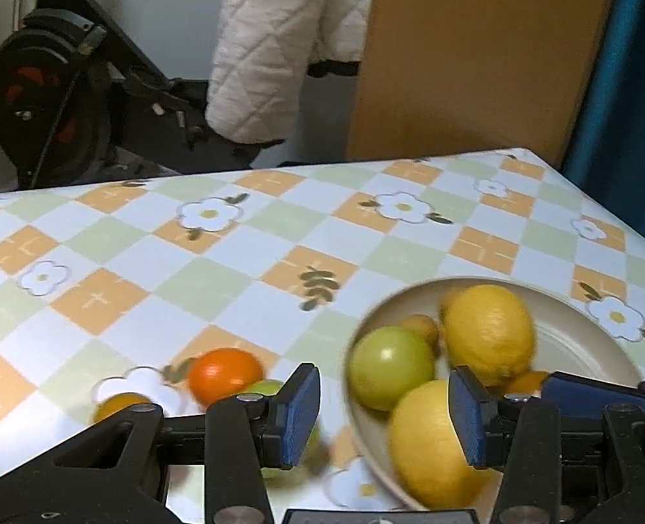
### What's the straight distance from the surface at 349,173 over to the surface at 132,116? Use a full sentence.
The straight-line distance between the surface at 349,173 and the surface at 132,116 is 816 millimeters.

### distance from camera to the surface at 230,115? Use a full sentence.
From where the picture was taken, the surface at 230,115 is about 798 millimeters away.

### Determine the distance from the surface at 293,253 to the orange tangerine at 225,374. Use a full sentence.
The direct distance between the surface at 293,253 and the orange tangerine at 225,374 works out to 157 millimeters.

